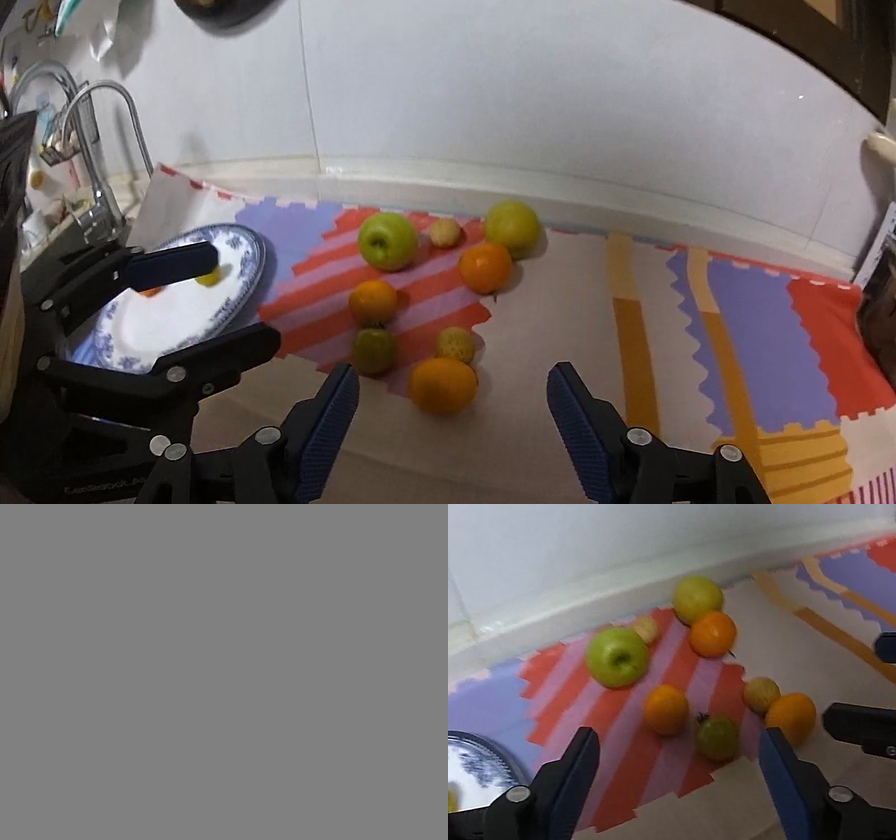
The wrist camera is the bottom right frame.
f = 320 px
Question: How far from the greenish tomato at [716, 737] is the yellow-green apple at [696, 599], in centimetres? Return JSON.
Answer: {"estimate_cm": 14.4}

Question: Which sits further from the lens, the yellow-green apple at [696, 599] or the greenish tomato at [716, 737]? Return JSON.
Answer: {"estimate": "yellow-green apple"}

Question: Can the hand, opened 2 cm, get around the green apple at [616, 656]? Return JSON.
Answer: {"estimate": false}

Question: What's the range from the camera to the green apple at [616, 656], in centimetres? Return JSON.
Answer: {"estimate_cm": 23.2}

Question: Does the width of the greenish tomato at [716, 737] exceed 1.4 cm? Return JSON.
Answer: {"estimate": true}

